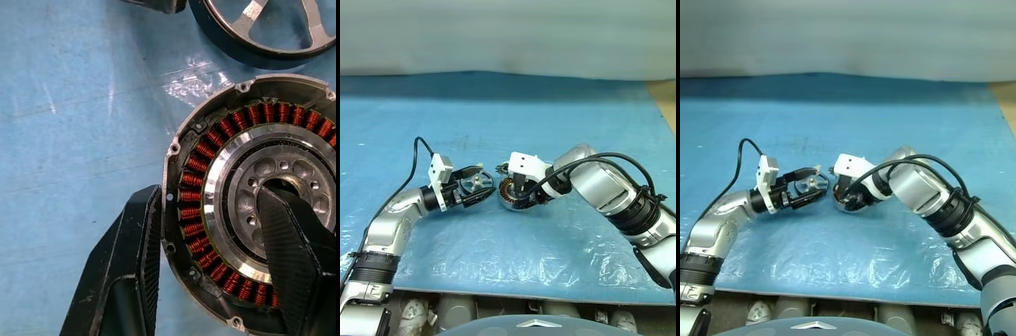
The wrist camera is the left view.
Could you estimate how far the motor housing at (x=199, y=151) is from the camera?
0.104 metres
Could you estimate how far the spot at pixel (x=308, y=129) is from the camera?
0.102 metres
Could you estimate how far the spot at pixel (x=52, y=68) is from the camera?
0.152 metres
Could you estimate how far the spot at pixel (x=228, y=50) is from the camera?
0.123 metres
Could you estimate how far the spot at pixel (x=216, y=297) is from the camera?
0.099 metres
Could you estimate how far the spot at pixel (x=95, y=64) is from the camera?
0.148 metres
